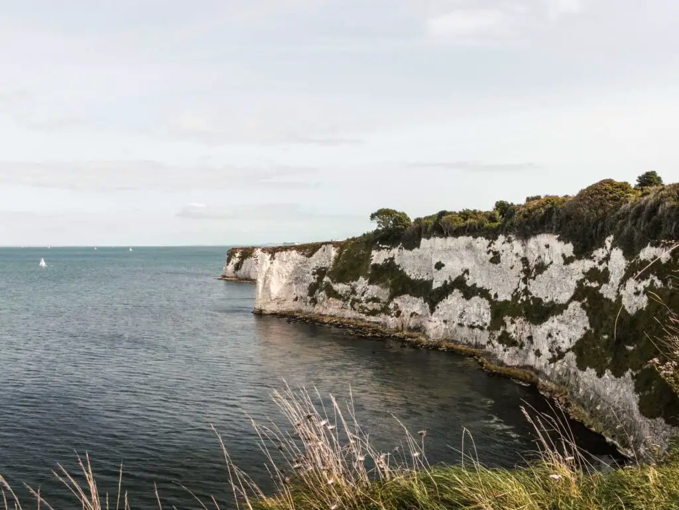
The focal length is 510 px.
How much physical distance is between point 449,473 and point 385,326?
207 feet

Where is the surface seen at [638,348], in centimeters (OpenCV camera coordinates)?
(1858, 584, 3148)

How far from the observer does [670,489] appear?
31.6 ft

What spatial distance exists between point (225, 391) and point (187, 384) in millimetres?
3941

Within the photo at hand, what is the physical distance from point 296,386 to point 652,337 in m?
26.5

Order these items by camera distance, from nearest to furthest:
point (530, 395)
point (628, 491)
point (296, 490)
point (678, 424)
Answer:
1. point (628, 491)
2. point (296, 490)
3. point (678, 424)
4. point (530, 395)

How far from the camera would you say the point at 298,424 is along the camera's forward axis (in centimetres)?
1163

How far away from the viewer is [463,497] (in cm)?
1013

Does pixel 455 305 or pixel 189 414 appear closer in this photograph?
pixel 189 414

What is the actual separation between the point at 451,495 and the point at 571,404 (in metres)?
31.9

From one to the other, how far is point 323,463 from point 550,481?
5.18 metres

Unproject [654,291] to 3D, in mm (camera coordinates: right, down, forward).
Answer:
(19731, 2261, 31672)

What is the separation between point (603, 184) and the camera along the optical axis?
143 ft

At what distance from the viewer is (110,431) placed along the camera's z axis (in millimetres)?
32250

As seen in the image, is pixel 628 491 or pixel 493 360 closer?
pixel 628 491

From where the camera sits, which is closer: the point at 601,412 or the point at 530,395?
the point at 601,412

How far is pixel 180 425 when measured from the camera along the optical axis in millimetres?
33719

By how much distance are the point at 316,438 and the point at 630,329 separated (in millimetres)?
29830

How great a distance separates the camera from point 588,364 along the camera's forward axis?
121 feet

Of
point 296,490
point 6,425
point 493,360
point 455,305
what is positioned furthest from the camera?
point 455,305

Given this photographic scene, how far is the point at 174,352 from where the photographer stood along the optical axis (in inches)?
2224

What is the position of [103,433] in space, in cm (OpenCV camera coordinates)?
(-1487, 1124, 3184)

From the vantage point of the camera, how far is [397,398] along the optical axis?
41.2 metres
